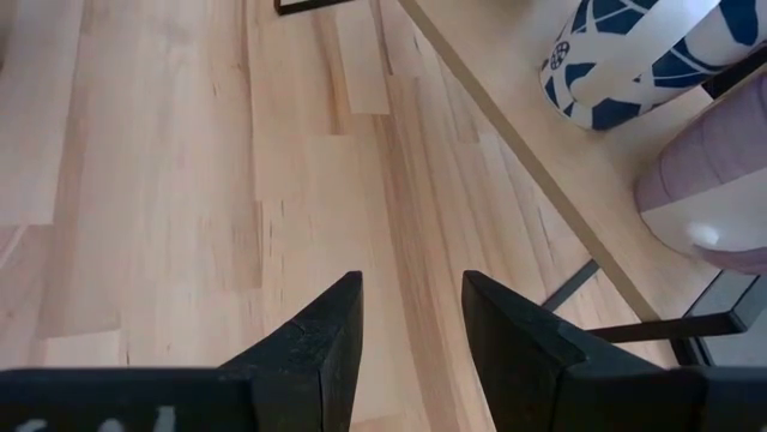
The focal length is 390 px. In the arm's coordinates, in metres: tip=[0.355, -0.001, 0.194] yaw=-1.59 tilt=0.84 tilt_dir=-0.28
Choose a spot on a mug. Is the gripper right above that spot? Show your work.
Mug: pixel (640, 48)
Where the gripper would land: (321, 358)
Gap right in the image ≈ 0.107 m
Gap up in the image ≈ 0.113 m
Image right, in the arm's axes = (cos(yaw), sin(yaw)) = (cos(-1.59), sin(-1.59)) = (-0.019, -1.000)
Image up, in the arm's axes = (-sin(yaw), cos(yaw)) = (1.000, -0.019)
Move = gap right × image right + gap up × image up = 0.107 × (-0.019, -1.000) + 0.113 × (1.000, -0.019) = (0.111, -0.109) m
Target = tip + move = (0.355, -0.001) + (0.111, -0.109) = (0.466, -0.110) m
Length of the move = √(0.111² + (-0.109)²) = 0.156 m
Lined up (within 0.02 m)? 0.156 ≥ 0.02, so no
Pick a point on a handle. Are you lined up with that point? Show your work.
Handle: pixel (672, 18)
Where the gripper would land: (321, 358)
Gap right in the image ≈ 0.104 m
Gap up in the image ≈ 0.110 m
Image right, in the arm's axes = (cos(yaw), sin(yaw)) = (cos(-1.59), sin(-1.59)) = (-0.019, -1.000)
Image up, in the arm's axes = (-sin(yaw), cos(yaw)) = (1.000, -0.019)
Move = gap right × image right + gap up × image up = 0.104 × (-0.019, -1.000) + 0.110 × (1.000, -0.019) = (0.108, -0.106) m
Target = tip + move = (0.355, -0.001) + (0.108, -0.106) = (0.463, -0.107) m
Length of the move = √(0.108² + (-0.106)²) = 0.151 m
Lined up (within 0.02 m)? 0.151 ≥ 0.02, so no
